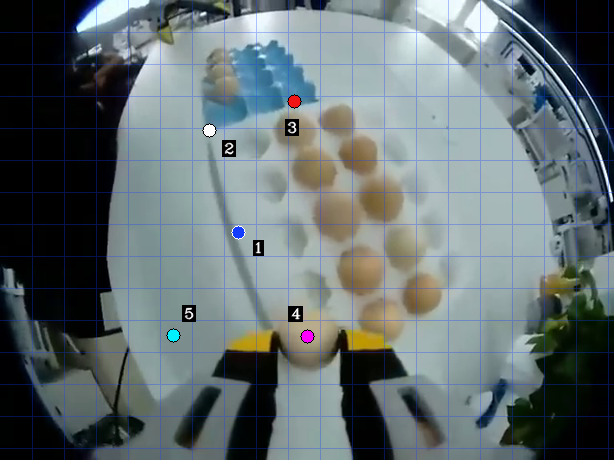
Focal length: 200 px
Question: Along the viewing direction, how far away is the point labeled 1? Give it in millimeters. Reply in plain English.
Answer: Looking through the camera, the point labeled 1 is about 174 millimetres away.

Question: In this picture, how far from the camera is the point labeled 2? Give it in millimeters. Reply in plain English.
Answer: The point labeled 2 is at a depth of 225 millimetres.

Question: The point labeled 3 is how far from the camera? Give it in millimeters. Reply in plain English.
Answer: The z-distance from the camera to the point labeled 3 is 216 millimetres.

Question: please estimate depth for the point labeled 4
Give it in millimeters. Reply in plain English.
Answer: Relative to the camera, the point labeled 4 sits at a depth of 96 millimetres.

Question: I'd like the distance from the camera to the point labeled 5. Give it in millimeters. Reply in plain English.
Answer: The point labeled 5 lies at roughly 171 millimetres from the camera.

